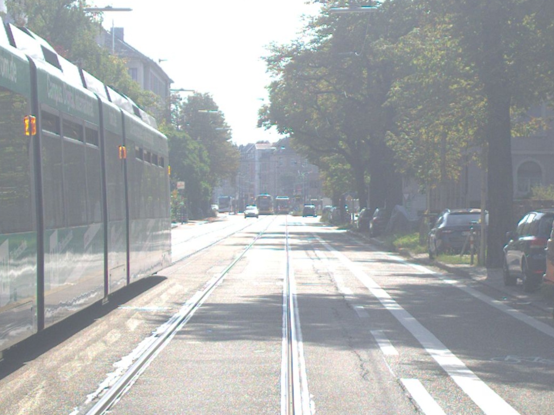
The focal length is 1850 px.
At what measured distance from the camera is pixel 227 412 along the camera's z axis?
1374cm

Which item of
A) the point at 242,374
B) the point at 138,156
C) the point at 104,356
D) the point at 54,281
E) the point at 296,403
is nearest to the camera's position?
the point at 296,403

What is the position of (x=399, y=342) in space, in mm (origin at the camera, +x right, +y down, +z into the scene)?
(1394, 1535, 21065)

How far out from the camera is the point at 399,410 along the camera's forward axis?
46.6 ft

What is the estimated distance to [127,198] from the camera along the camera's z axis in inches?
997

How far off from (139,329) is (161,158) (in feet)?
31.9

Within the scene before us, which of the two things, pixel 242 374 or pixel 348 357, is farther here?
pixel 348 357

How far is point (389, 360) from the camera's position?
1868 centimetres

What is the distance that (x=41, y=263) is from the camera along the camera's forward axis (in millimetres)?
16929

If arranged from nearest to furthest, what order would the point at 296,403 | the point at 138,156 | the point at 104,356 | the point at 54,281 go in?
the point at 296,403, the point at 54,281, the point at 104,356, the point at 138,156

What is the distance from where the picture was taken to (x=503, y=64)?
4045 centimetres

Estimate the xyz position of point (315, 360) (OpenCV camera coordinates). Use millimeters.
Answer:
(388, 1535, 18567)

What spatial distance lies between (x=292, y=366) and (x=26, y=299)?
3031 mm

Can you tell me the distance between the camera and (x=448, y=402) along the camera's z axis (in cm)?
1480

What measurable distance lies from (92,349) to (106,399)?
5.10m

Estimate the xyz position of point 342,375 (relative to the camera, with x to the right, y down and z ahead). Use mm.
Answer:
(598, 1527, 16867)

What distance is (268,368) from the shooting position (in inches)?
685

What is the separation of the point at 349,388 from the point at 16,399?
2.98 meters

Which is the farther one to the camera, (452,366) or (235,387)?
(452,366)

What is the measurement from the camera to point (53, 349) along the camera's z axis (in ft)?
64.5

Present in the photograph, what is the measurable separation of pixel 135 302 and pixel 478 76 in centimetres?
1434

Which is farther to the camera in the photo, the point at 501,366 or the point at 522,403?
the point at 501,366

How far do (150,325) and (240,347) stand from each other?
3.73 m
